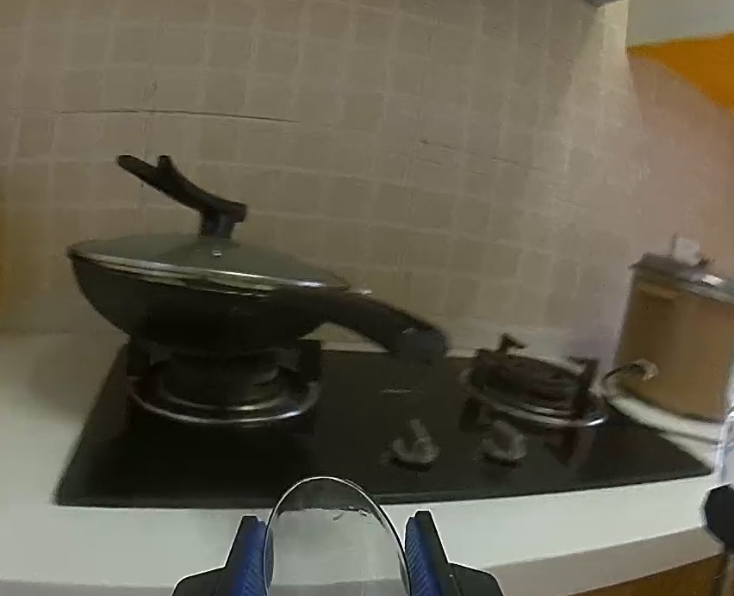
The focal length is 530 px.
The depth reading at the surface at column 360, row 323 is 0.331 m.
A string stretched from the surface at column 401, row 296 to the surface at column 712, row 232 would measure 0.847 m.
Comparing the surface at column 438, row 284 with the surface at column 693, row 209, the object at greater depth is the surface at column 693, row 209.
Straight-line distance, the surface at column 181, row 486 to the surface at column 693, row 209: 1.230 m.
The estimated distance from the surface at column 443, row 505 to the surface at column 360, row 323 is 0.187 m.
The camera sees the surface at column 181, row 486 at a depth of 0.376 m.
